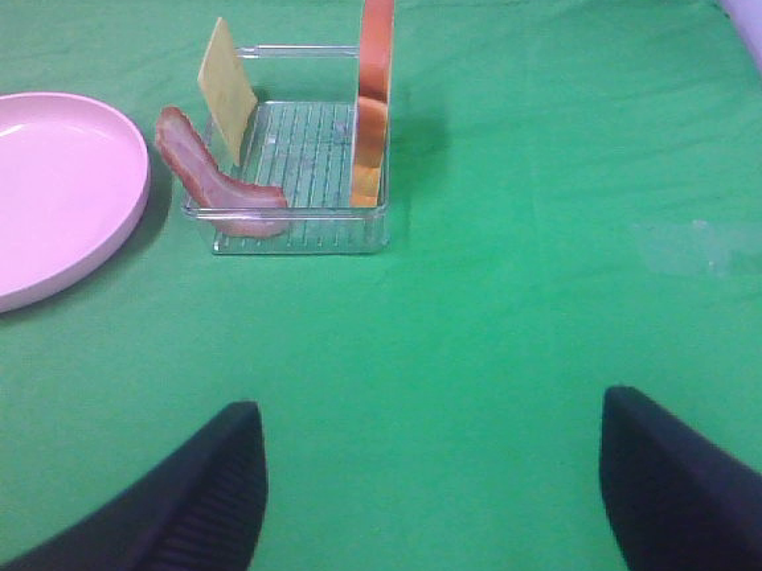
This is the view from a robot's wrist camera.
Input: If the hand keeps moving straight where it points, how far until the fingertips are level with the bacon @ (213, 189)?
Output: 33.9 cm
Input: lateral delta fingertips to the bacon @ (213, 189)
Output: Left 13.4 cm
